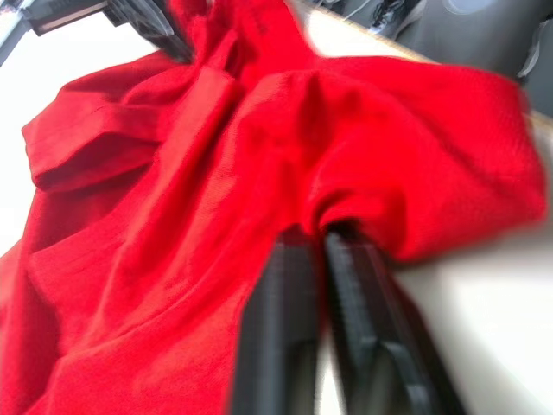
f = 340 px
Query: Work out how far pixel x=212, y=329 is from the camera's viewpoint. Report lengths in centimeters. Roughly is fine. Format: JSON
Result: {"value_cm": 10}
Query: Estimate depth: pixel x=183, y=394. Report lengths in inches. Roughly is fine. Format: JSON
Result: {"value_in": 4}
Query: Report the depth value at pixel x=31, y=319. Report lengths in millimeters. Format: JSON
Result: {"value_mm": 147}
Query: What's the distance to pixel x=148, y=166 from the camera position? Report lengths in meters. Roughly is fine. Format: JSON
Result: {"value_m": 0.17}
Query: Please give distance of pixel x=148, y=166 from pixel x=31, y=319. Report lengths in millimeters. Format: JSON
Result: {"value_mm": 85}
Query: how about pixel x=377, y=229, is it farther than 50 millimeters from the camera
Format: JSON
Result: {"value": true}
